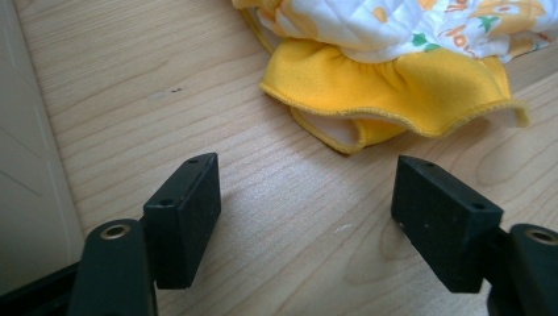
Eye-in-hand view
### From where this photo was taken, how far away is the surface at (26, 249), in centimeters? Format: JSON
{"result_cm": 6.7}

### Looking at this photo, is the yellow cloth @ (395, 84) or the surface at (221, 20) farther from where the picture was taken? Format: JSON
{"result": "surface at (221, 20)"}

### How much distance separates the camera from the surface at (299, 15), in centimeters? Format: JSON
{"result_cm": 10.6}

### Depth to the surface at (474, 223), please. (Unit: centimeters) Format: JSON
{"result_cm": 6.2}

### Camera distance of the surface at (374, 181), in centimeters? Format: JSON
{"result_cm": 11.2}

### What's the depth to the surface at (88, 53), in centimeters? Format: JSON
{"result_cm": 14.7}

